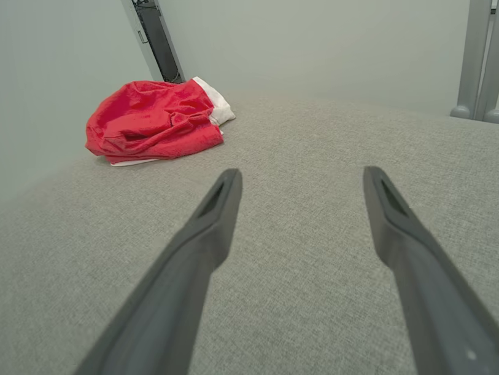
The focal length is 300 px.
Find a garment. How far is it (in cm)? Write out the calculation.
Location: (148, 125)
Opposite edges: (86, 129), (212, 111)
Size in the image = sqrt((212 - 86)^2 + (129 - 111)^2) = 127 px
Physical size ≈ 16.3 cm
Depth = focal length * physical size / size in the image = 300 * 16.3 / 127 = 38.5 cm
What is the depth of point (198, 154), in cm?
37.7
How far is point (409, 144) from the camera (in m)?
0.321
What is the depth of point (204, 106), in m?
0.454
